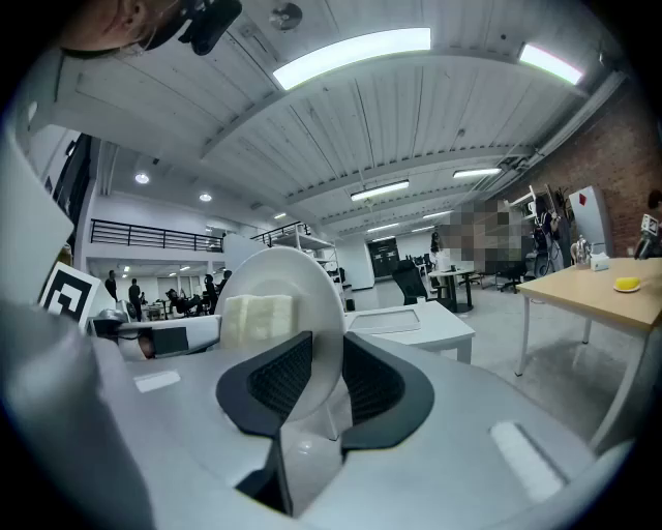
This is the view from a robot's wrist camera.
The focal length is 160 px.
Q: How much extra depth does the surface at (264, 194) have over the surface at (398, 126) in feet?
A: By about 3.0 ft.
Q: Which one is closer to the lens, the surface at (310, 187) or the surface at (300, 170), in this image?
A: Pretty sure it's the surface at (300, 170).
Q: what is distance between the surface at (398, 126) and the surface at (328, 172)
Report lengths in feet.
A: Best guess: 4.2 ft.
Q: In terms of distance to the camera, which is greater: the surface at (328, 172) or the surface at (342, 214)?
A: That's the surface at (342, 214).
Q: Please tell me the depth of the surface at (427, 188) as seen from the camera. Report lengths in feet.
A: 10.9 ft or so.
